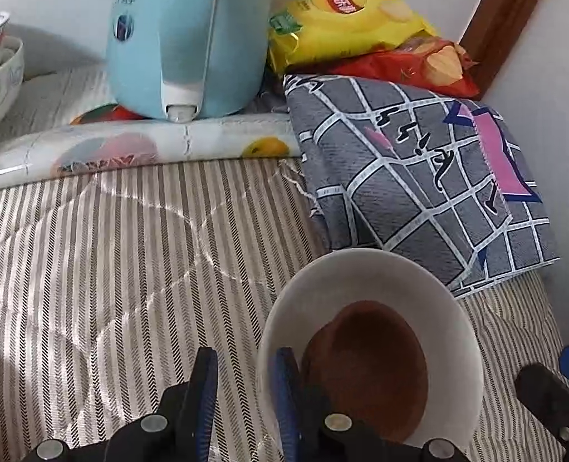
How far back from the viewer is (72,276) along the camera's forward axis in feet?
0.59

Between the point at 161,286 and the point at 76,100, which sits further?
the point at 76,100

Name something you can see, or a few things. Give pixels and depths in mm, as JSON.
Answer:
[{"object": "light blue kettle", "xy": [189, 2], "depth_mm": 147}, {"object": "small brown bowl", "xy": [372, 364], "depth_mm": 157}, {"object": "folded grey checked cloth", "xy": [428, 180], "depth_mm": 251}, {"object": "white bowl", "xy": [445, 297], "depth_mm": 173}, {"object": "fruit-print cloth", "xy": [83, 158], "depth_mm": 210}]

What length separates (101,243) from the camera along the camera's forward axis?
20.0 centimetres

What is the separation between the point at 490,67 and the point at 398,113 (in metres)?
0.35

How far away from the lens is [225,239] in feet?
0.74

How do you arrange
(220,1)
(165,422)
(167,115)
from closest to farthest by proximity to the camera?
(165,422)
(220,1)
(167,115)

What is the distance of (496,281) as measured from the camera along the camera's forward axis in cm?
27.3

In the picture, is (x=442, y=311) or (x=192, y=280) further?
(x=192, y=280)

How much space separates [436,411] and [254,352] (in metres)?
0.11

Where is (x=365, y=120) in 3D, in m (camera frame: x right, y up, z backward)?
(0.061, 0.083, -0.241)

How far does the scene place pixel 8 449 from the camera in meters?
0.11

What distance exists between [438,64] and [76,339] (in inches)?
14.51

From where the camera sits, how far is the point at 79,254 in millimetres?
191

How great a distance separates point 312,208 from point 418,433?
0.556 feet

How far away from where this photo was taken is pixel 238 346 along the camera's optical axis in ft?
0.61

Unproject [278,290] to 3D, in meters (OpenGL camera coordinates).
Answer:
(-0.004, -0.037, -0.214)

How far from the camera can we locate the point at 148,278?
0.20 m
